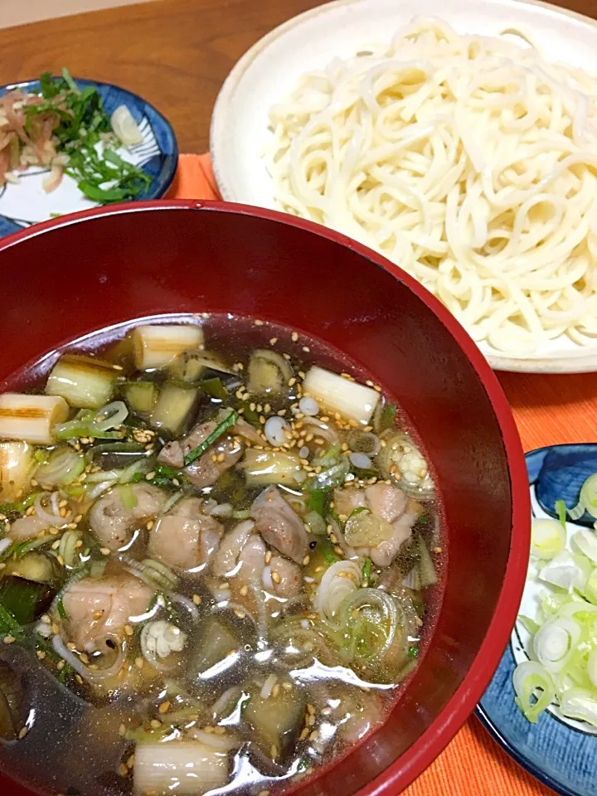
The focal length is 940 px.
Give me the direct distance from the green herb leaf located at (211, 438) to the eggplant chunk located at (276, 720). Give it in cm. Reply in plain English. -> The distance from the green herb leaf located at (211, 438) to the eggplant chunk located at (276, 720) is 9.8 centimetres.
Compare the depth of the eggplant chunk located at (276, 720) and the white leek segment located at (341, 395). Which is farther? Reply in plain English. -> Between the eggplant chunk located at (276, 720) and the white leek segment located at (341, 395), the one lying at greater depth is the white leek segment.
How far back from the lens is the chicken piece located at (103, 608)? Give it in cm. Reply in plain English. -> The distance from the camera to the chicken piece located at (103, 608) is 29.3 centimetres.
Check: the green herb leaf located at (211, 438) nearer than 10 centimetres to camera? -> No.
